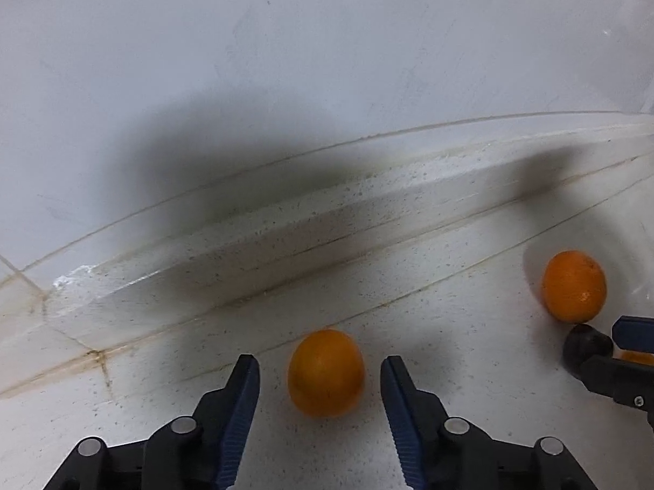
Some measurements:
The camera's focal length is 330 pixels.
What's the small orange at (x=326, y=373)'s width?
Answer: 2.9 centimetres
